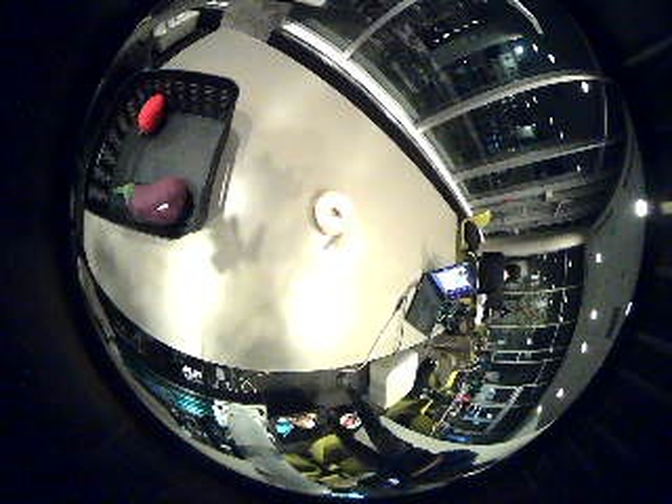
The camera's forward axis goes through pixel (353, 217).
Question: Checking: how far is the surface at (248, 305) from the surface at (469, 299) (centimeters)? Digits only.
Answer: 378.8

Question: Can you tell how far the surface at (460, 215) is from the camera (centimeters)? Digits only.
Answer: 336.5

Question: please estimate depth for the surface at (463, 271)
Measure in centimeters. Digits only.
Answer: 65.0

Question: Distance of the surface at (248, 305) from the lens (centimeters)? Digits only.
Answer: 27.2

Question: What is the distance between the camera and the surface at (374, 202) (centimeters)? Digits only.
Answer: 57.1

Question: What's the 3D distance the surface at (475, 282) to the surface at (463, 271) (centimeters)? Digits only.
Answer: 15.8

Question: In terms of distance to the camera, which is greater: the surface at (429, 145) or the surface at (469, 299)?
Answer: surface at (469, 299)

